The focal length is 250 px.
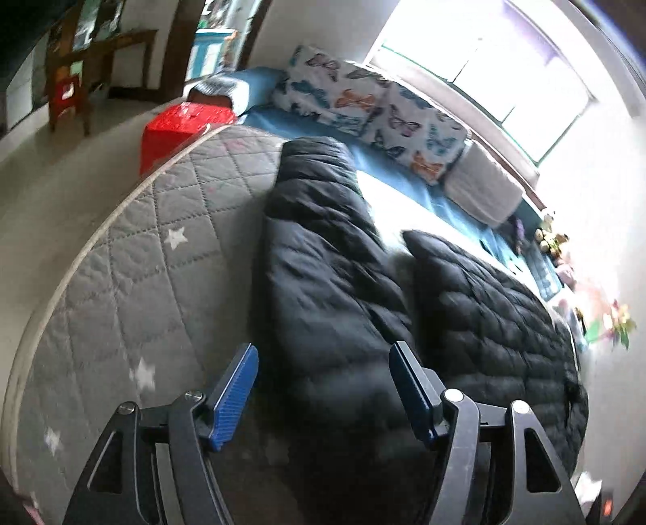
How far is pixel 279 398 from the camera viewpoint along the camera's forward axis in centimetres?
16.1

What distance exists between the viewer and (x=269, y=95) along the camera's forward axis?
4.384ft

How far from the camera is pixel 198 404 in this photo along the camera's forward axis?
0.218 ft

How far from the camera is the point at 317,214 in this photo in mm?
227

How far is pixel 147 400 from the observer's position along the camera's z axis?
0.434 feet

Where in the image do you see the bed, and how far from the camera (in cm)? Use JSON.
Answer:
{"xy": [133, 250], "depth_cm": 18.7}

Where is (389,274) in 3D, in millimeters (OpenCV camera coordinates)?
(59, -2, 219)

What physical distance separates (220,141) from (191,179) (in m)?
0.116

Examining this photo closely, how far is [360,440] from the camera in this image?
129 mm

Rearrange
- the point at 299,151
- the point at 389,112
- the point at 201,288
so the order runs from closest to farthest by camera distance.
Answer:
the point at 201,288 → the point at 299,151 → the point at 389,112

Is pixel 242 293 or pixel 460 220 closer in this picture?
pixel 242 293

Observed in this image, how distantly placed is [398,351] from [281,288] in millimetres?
99

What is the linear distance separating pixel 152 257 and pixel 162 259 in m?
0.011

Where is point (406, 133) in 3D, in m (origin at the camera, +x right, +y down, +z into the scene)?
(0.577, -0.985, 1.455)

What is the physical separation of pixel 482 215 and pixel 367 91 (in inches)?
51.29

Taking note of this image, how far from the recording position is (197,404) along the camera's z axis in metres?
0.067

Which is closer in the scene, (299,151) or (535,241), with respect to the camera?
(299,151)

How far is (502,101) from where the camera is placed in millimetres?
1811
